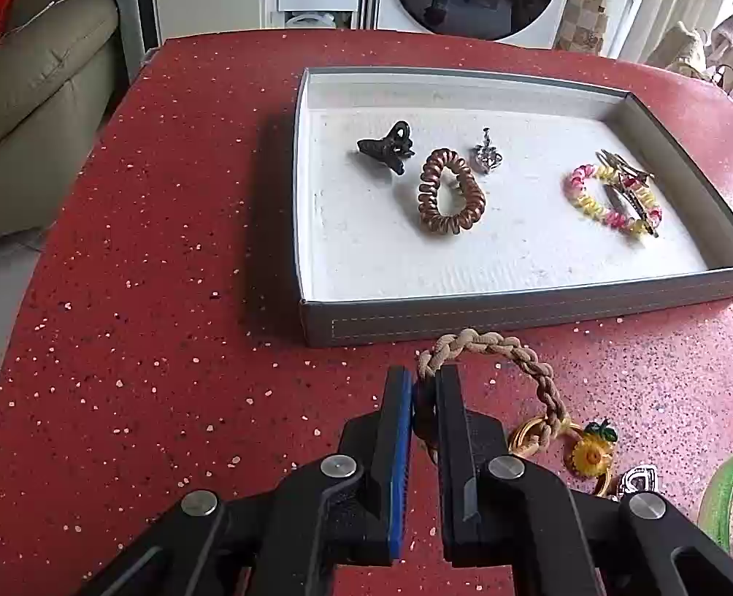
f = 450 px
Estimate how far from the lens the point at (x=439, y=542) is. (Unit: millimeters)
163 mm from the camera.
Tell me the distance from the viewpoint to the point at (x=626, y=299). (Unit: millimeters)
Depth: 212 mm.
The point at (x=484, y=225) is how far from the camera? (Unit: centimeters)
Estimated at 26.0 cm.
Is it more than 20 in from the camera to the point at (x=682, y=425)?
nope
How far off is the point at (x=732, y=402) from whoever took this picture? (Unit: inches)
Somewhere near 7.7 in.
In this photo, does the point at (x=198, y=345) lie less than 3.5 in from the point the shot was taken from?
nope
